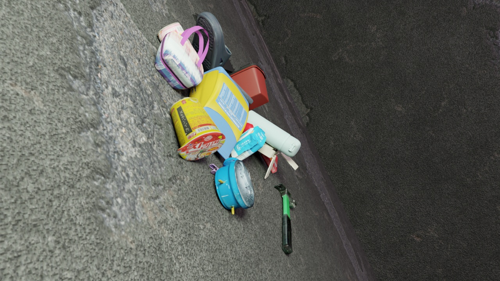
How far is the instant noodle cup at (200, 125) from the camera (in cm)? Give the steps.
Opposite edges: (172, 105), (209, 155)
Physical size parallel to the image plane ≈ 13.4 cm
Size in the image = √((209 - 172)² + (155 - 105)²) = 62 px
Focal length ≈ 360 px
Depth = focal length × physical size / size in the image = 360 × 13.4 / 62 = 77.8 cm
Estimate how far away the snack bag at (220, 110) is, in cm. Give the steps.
Opposite edges: (206, 71), (239, 137)
Physical size parallel to the image plane ≈ 19.6 cm
Size in the image = √((239 - 206)² + (137 - 71)²) = 74 px
Depth = focal length × physical size / size in the image = 360 × 19.6 / 74 = 95.4 cm
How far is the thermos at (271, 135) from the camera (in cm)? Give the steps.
Opposite edges: (247, 119), (298, 151)
Physical size parallel to the image plane ≈ 20.1 cm
Size in the image = √((298 - 247)² + (151 - 119)²) = 60 px
Depth = focal length × physical size / size in the image = 360 × 20.1 / 60 = 120.6 cm
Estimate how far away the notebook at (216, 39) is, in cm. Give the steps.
Opposite edges: (205, 11), (229, 73)
Physical size parallel to the image plane ≈ 26.1 cm
Size in the image = √((229 - 205)² + (73 - 11)²) = 66 px
Depth = focal length × physical size / size in the image = 360 × 26.1 / 66 = 142.4 cm
